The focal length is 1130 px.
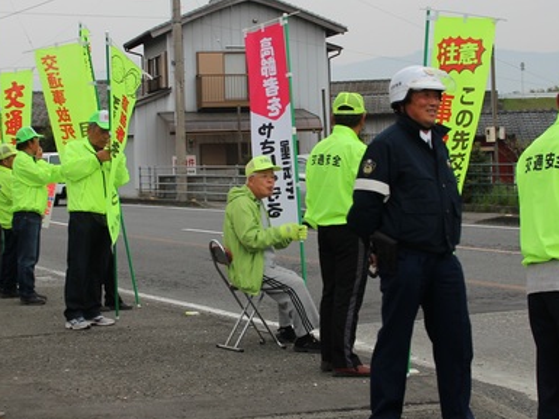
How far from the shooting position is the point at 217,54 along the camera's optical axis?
160 feet

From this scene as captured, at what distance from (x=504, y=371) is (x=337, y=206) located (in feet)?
6.42

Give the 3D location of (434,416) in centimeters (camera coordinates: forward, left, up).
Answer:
(693, -95, -127)

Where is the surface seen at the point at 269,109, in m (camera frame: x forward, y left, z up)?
(9.87, 0.09, 0.87)

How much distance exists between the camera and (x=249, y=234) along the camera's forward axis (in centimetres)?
887

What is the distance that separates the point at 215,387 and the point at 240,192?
1986 mm

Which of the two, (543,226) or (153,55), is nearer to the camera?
(543,226)

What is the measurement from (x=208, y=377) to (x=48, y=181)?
3971mm

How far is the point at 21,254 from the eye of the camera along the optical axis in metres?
12.4

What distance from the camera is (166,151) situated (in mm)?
50409

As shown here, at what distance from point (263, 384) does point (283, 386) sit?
147 mm

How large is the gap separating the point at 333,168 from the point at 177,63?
3083 cm

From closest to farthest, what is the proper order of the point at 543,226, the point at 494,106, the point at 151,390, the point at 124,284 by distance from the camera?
the point at 543,226 → the point at 151,390 → the point at 124,284 → the point at 494,106

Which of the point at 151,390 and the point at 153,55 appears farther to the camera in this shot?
the point at 153,55

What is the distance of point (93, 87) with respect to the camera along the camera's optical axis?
39.8ft

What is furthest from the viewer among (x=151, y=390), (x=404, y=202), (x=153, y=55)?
(x=153, y=55)

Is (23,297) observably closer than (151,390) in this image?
No

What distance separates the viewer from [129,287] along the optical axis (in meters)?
14.9

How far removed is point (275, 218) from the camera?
31.7 feet

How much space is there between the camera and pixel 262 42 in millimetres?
9866

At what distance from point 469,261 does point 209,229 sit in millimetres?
9135

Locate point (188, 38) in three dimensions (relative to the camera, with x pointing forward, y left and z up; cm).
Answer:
(4886, 392, 735)

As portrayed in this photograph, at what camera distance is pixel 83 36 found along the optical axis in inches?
477
